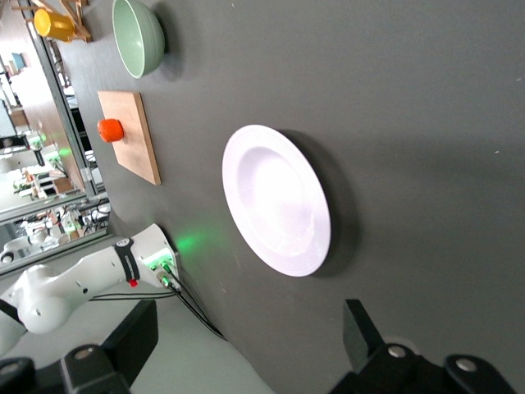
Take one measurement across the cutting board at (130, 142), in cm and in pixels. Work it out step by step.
Actual size ≈ 23.6 cm
Edges: (118, 91), (139, 176)
Size in pixels = √((139 - 118)² + (176 - 91)²) = 88 px
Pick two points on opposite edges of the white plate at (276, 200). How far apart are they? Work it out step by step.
Actual size ≈ 21.1 cm
Edges: (240, 128), (312, 272)
Size in pixels = √((312 - 240)² + (272 - 128)²) = 161 px
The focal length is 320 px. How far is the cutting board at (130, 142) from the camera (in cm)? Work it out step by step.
Depth = focal length × actual size / size in pixels = 320 × 23.6 / 88 = 85.8 cm
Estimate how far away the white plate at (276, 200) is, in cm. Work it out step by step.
Depth = focal length × actual size / size in pixels = 320 × 21.1 / 161 = 41.9 cm
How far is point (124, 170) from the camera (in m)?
1.089
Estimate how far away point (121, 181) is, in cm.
117.3
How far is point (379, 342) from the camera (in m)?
0.114
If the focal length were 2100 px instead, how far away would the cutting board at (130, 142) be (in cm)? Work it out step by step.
Depth = focal length × actual size / size in pixels = 2100 × 23.6 / 88 = 563.2 cm
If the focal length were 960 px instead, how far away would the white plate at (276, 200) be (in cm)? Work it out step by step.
Depth = focal length × actual size / size in pixels = 960 × 21.1 / 161 = 125.8 cm
